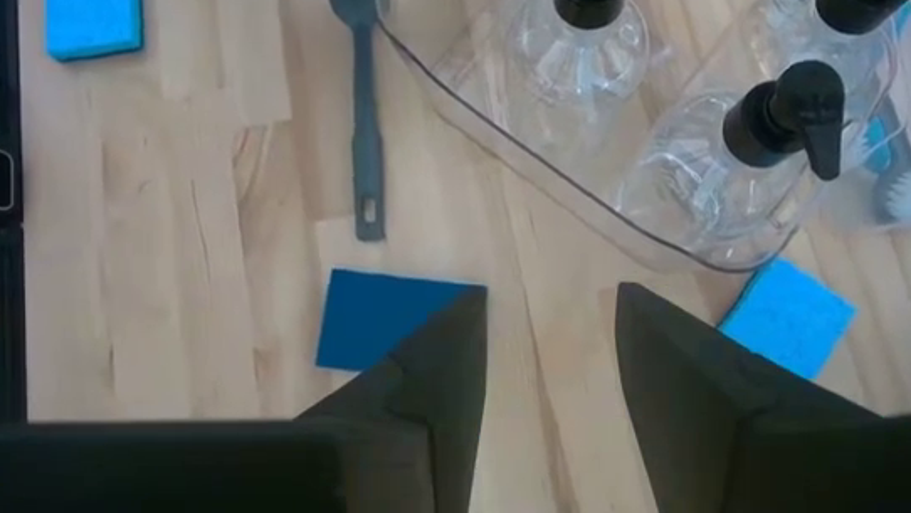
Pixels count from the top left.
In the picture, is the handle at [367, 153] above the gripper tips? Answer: yes
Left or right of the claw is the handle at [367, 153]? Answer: left
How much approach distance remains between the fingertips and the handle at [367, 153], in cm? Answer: 27.9
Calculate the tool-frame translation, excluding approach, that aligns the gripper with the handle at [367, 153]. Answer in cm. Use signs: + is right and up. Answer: [-10.7, -4.0]
